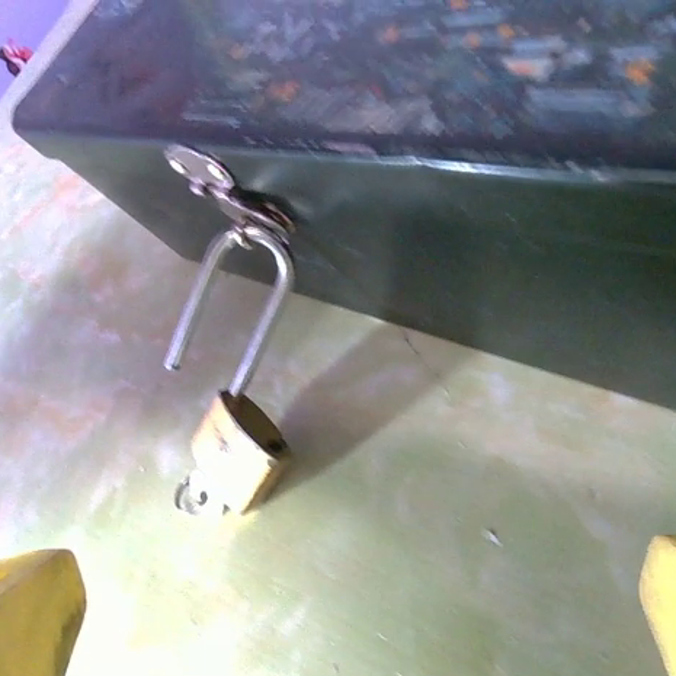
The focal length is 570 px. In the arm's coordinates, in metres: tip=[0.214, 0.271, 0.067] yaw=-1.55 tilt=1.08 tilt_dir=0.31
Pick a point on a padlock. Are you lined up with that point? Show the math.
Padlock: at (240, 451)
Going straight down, the gripper lands at: (477, 612)
Error right in the picture ≈ -0.058 m
Error up in the picture ≈ 0.046 m
Picture right, in the arm's axes = (cos(yaw), sin(yaw)) = (cos(-1.55), sin(-1.55)) = (0.021, -1.000)
Picture up, in the arm's axes = (-sin(yaw), cos(yaw)) = (1.000, 0.021)
Move = error right × picture right + error up × picture up = -0.058 × (0.021, -1.000) + 0.046 × (1.000, 0.021) = (0.045, 0.059) m
Target = tip + move = (0.214, 0.271) + (0.045, 0.059) = (0.259, 0.330) m
Length of the move = √(0.045² + 0.059²) = 0.074 m
Lined up (within 0.02 m)? 0.074 ≥ 0.02, so no
